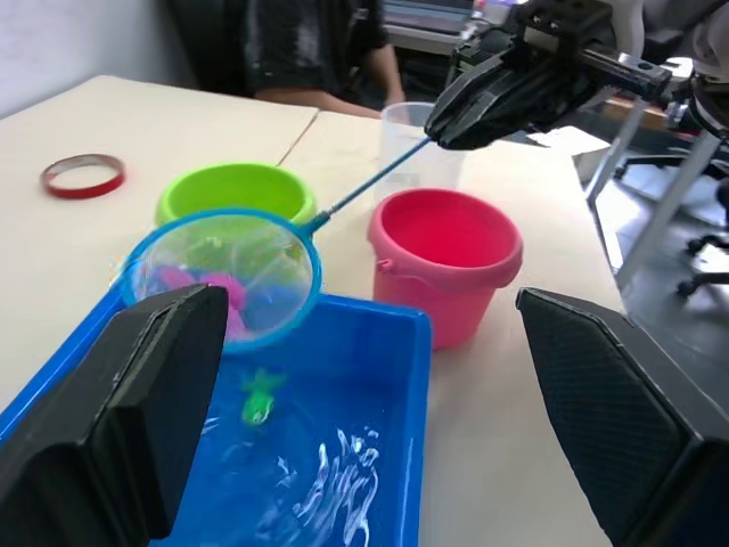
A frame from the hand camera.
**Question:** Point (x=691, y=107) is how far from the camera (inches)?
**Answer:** Roughly 11.7 in.

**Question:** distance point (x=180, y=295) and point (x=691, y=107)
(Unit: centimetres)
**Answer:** Roughly 35.4 cm.

